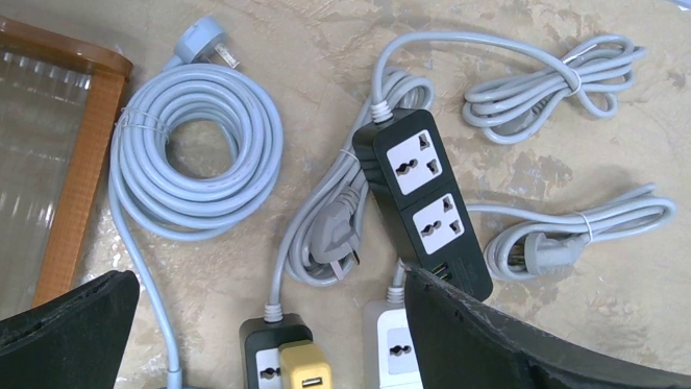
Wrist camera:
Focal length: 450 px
Would the yellow plug have a bigger row number than the black power strip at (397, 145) in an image array where row 0 is the top? -> yes
If paint floods the photo upward from the bottom, does the black power strip stay clear of it longer than the yellow plug? -> yes
